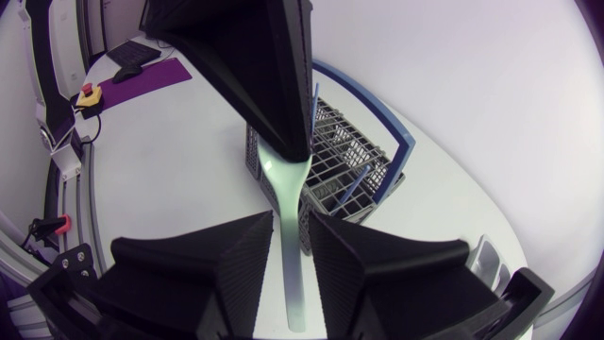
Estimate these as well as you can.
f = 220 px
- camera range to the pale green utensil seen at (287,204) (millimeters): 101
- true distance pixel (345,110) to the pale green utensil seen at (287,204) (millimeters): 554
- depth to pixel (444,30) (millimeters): 436
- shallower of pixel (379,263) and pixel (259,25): pixel (379,263)
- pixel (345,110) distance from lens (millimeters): 606
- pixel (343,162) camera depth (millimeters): 269
